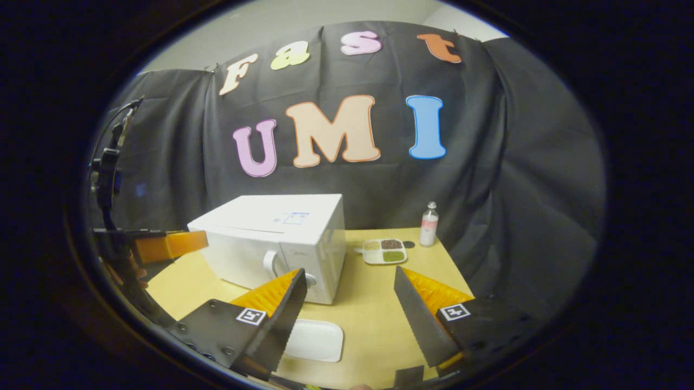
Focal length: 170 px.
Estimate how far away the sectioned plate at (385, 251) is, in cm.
63.1
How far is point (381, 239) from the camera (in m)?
0.687
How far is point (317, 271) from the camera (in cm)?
32.6
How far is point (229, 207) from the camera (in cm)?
49.3
